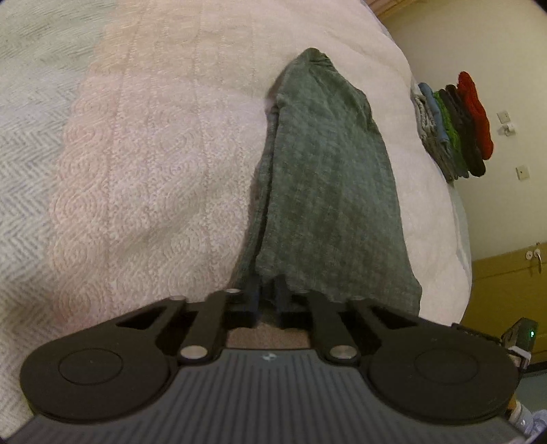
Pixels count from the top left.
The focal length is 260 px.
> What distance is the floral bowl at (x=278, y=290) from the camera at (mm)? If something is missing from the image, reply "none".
none
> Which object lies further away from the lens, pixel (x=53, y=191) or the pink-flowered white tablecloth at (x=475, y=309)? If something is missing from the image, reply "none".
none
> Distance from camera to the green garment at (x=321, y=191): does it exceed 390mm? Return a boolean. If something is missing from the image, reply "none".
false
